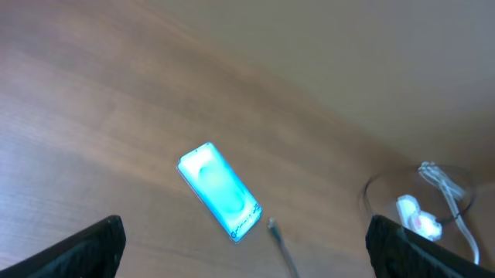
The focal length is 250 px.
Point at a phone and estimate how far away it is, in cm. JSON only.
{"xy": [205, 170], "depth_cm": 38.0}
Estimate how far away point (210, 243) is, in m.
0.335
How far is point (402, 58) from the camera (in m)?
0.557
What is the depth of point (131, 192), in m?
0.316
